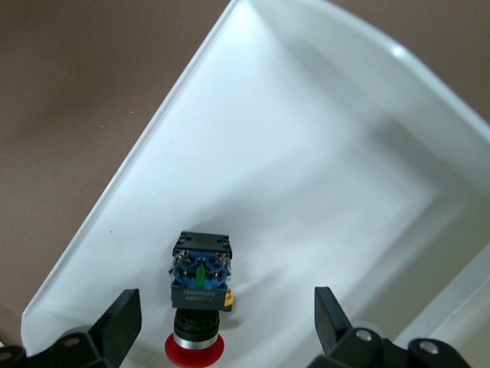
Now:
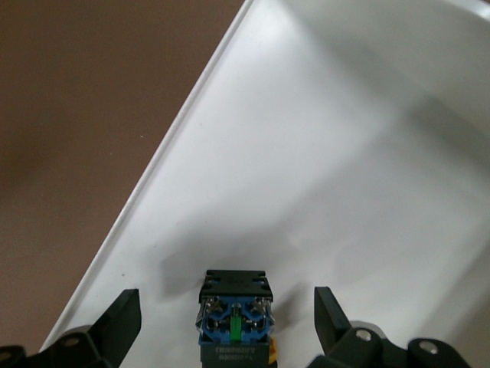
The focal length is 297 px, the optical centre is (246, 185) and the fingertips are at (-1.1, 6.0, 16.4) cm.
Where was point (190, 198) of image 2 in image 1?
[170, 171]
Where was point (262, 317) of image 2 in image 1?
[222, 269]
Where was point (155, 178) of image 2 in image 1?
[141, 153]
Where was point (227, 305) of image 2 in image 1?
[194, 258]
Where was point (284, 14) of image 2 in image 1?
[259, 24]
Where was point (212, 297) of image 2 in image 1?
[183, 250]
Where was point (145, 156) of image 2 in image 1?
[133, 131]
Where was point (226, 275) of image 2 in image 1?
[196, 236]
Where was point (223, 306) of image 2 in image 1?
[191, 258]
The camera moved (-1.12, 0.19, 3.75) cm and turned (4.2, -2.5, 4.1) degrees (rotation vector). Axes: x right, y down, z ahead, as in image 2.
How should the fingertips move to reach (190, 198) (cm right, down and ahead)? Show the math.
Match in image 1: (170, 171)
Lens distortion: small
With the camera's turn undone = (170, 171) rotated by (-4.2, 2.5, -4.1) degrees = (184, 198)
Shift in x = 184 − 190 = -6 px, too small to triangulate
Depth by eye ≈ 16.6 cm
Right of the camera = (x − centre x) × depth / focal length = (190 − 246) × 16.6 / 297 = -3.1 cm
Down from the camera = (y − centre y) × depth / focal length = (198 − 185) × 16.6 / 297 = 0.7 cm
Offset = (right, down, depth) − fingertips = (-3.1, 0.7, 16.6) − (-1.1, 6.0, 16.4) = (-2.0, -5.3, 0.2) cm
Between the fingers? no
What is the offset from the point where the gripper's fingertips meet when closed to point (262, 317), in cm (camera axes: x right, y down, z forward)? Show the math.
Match in image 1: (222, 269)
Lens distortion: small
With the camera's turn undone = (222, 269) rotated by (-4.2, 2.5, -4.1) degrees = (242, 294)
Shift in y = 294 − 317 = -23 px
Pixels from centre = 294 − 185 = 109 px
Depth = (focal length × move down − pixels from centre × move ahead) / shift = (297 × 0.19 − 109 × 3.75) / (-23) = (56.43 − 408.75) / (-23) = -352.32 / (-23) = 15.3 cm
Right of the camera = (x − centre x) × depth / focal length = (262 − 246) × 15.3 / 297 = 0.8 cm
Down from the camera = (y − centre y) × depth / focal length = (317 − 185) × 15.3 / 297 = 6.8 cm
Offset = (right, down, depth) − fingertips = (0.8, 6.8, 15.3) − (-1.1, 6.0, 16.4) = (1.9, 0.8, -1.1) cm
Between the fingers? yes
